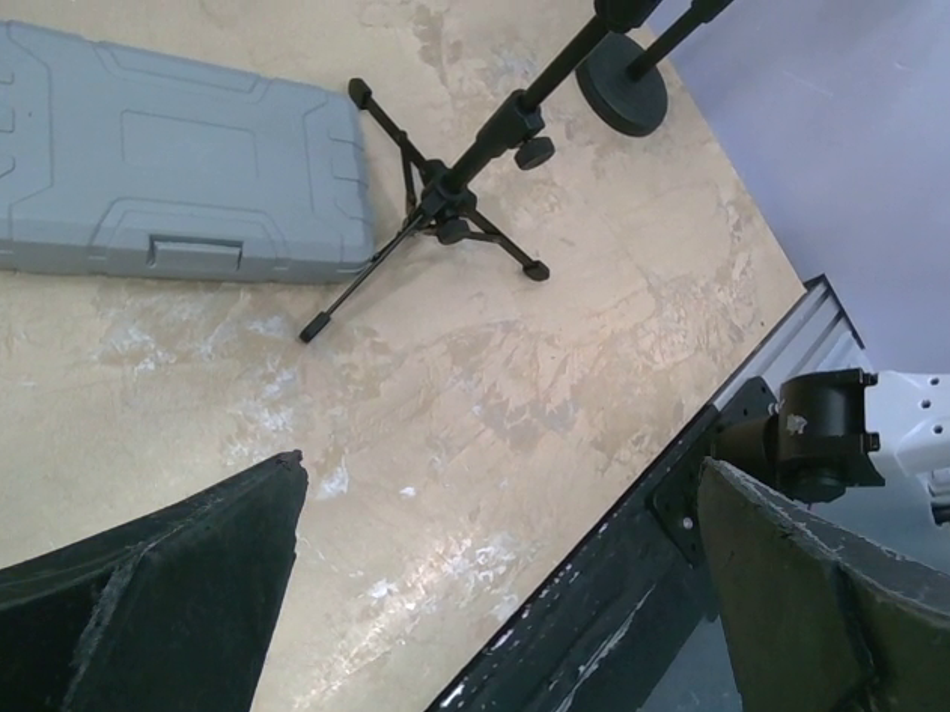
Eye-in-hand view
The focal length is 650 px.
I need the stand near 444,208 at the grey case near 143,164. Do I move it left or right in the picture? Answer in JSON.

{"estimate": "left"}

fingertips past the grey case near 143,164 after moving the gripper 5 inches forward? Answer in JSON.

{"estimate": false}

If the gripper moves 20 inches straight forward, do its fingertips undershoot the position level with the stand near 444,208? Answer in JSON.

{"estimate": false}

